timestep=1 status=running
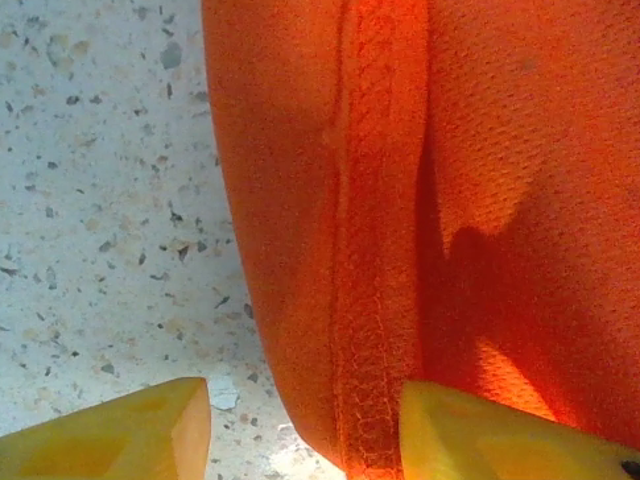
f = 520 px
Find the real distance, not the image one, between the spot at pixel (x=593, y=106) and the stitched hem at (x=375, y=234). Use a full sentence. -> distance from the spot at pixel (x=593, y=106) to the stitched hem at (x=375, y=234) is roughly 3.6 cm
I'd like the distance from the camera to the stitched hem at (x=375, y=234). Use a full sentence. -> The camera sees the stitched hem at (x=375, y=234) at a depth of 8.4 cm.
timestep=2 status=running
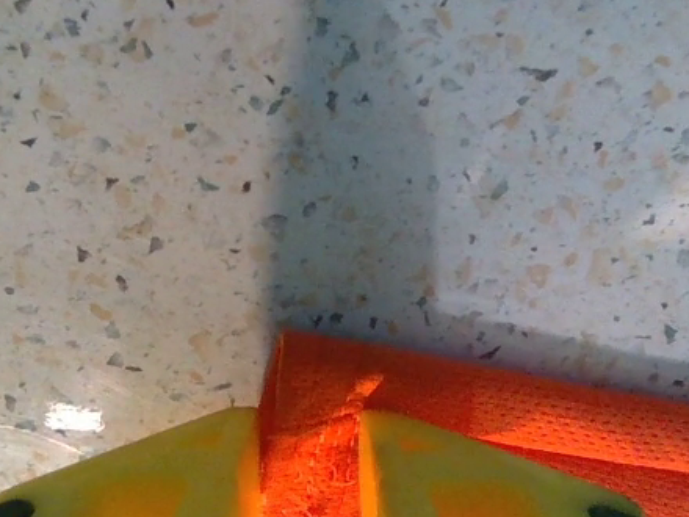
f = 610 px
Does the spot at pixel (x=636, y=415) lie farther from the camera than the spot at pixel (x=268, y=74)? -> Yes.
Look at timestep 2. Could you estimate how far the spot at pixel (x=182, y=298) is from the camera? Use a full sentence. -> The spot at pixel (x=182, y=298) is at a depth of 8.8 cm.
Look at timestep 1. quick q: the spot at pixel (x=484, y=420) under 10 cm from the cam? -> Yes.
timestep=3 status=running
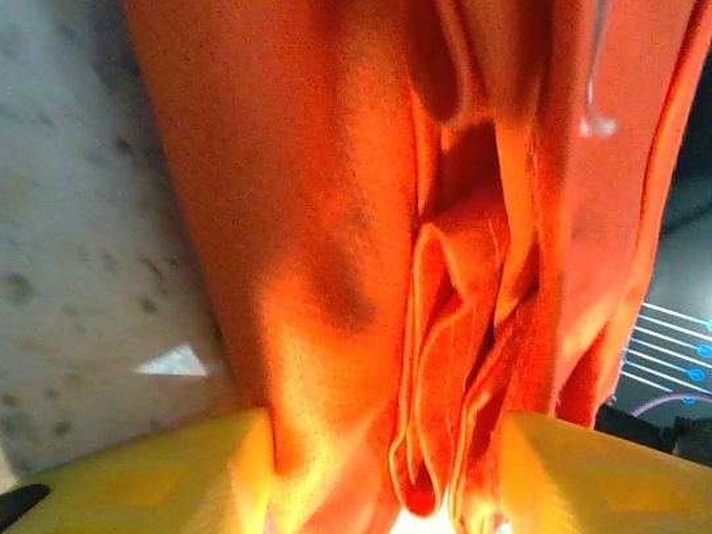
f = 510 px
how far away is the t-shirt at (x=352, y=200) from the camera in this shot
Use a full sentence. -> The depth of the t-shirt at (x=352, y=200) is 8.2 cm.
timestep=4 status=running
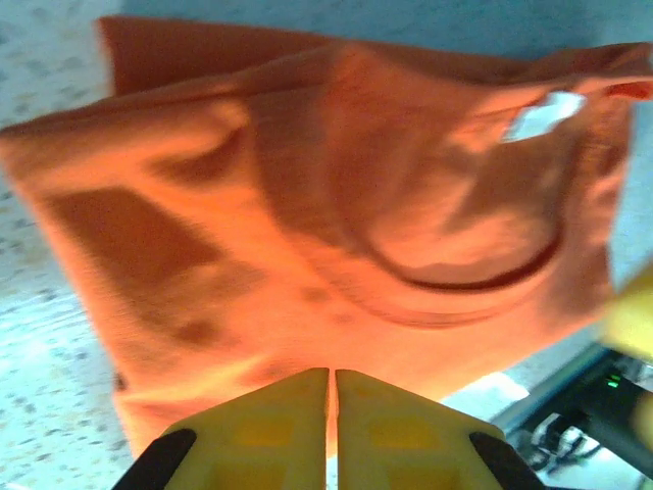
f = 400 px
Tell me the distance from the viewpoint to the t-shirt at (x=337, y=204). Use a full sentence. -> From the lens, the t-shirt at (x=337, y=204) is about 10.2 cm away.
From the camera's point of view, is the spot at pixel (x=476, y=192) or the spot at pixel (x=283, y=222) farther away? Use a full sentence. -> Of the spot at pixel (x=283, y=222) and the spot at pixel (x=476, y=192), the camera is farther from the spot at pixel (x=476, y=192).
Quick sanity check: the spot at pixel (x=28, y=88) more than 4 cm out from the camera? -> Yes.
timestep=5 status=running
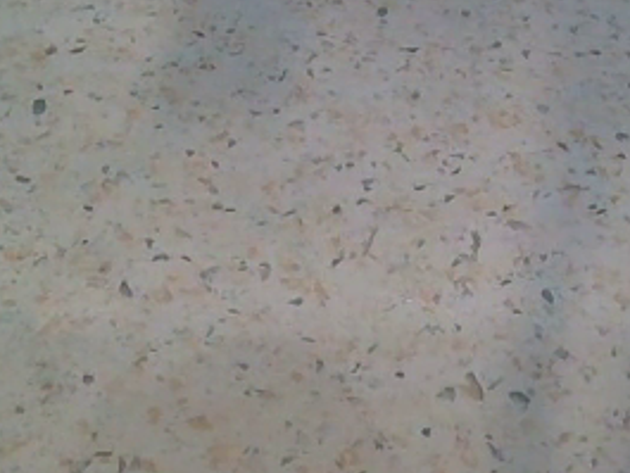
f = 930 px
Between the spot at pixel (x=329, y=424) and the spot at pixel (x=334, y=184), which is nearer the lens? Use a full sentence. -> The nearer to the camera, of the spot at pixel (x=334, y=184) and the spot at pixel (x=329, y=424), is the spot at pixel (x=329, y=424).
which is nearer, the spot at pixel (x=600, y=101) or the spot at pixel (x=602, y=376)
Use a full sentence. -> Of the spot at pixel (x=600, y=101) and the spot at pixel (x=602, y=376), nearest the camera position is the spot at pixel (x=602, y=376).
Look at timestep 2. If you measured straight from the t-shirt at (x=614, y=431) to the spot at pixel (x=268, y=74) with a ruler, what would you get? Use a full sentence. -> The vector from the t-shirt at (x=614, y=431) to the spot at pixel (x=268, y=74) has a length of 7.6 cm.
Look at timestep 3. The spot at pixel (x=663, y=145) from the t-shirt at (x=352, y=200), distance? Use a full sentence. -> Measured point to point, the spot at pixel (x=663, y=145) and the t-shirt at (x=352, y=200) are 7.6 cm apart.
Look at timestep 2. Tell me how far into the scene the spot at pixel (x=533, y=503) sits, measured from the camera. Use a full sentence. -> From the lens, the spot at pixel (x=533, y=503) is about 6.8 cm away.
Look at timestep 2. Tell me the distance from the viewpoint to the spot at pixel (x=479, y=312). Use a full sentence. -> The z-distance from the camera to the spot at pixel (x=479, y=312) is 9.5 cm.
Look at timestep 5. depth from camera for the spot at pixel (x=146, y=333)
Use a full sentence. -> The camera's distance to the spot at pixel (x=146, y=333) comes out to 18.8 cm.
